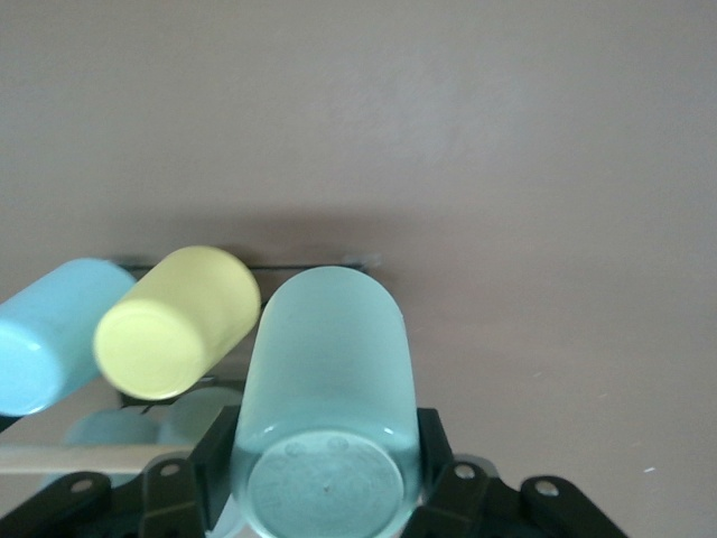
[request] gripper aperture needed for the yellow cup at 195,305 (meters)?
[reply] 0.061 m
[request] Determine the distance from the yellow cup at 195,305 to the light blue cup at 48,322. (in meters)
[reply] 0.079 m
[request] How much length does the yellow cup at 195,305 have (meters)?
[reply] 0.099 m
